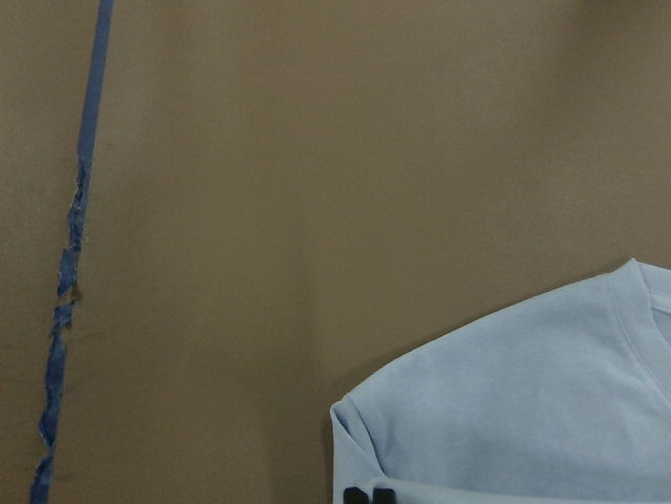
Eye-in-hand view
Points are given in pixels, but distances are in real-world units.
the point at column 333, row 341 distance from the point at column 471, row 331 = 7.1 centimetres.
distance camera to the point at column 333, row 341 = 25.2 centimetres.
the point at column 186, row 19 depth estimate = 32.1 centimetres.
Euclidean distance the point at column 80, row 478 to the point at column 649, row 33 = 41.4 centimetres.
